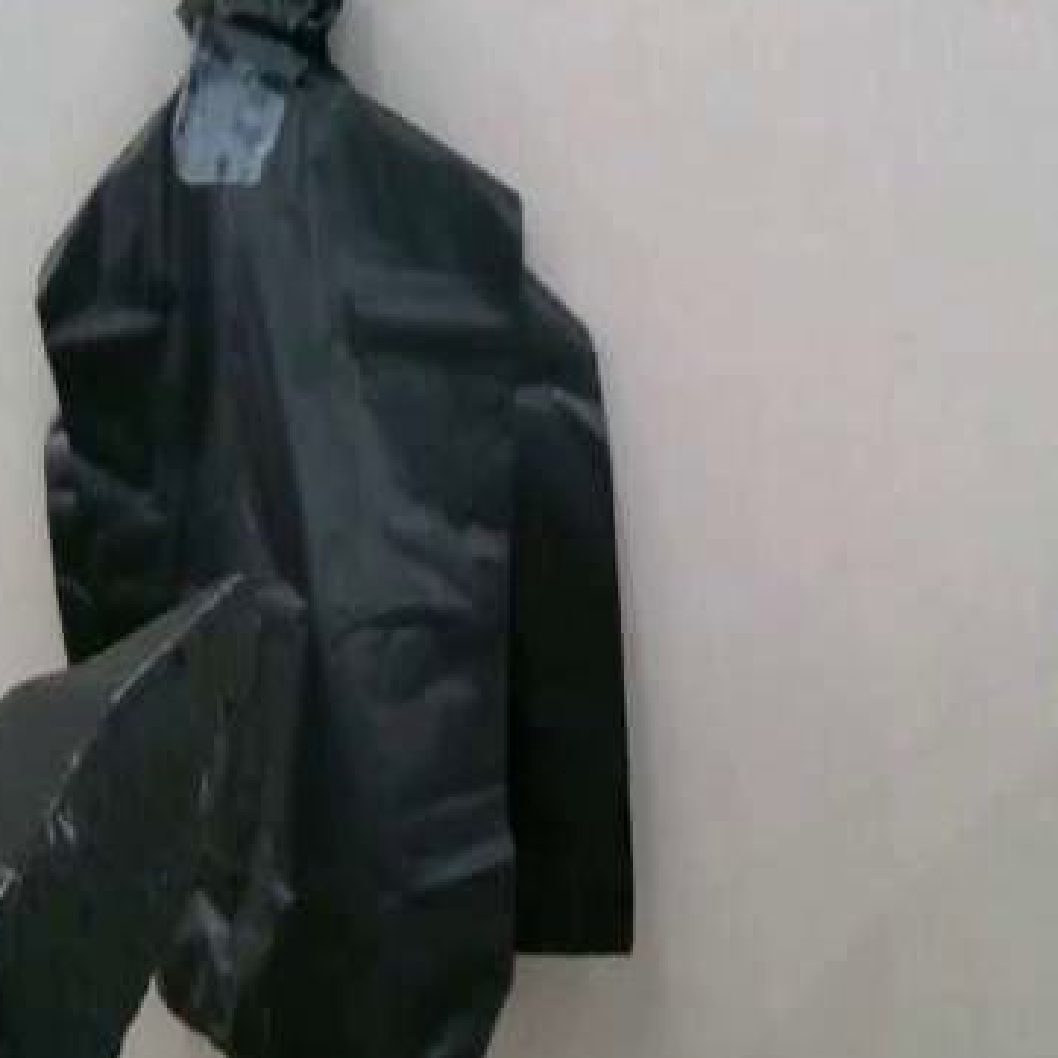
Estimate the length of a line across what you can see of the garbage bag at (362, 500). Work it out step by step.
Real size ~ 30.4 cm
Edge pixels: (50, 540), (609, 470)
Size in the image = sqrt((609 - 50)**2 + (540 - 470)**2) = 563 px
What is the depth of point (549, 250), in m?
0.486
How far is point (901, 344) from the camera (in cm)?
47.9
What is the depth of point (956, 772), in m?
0.524
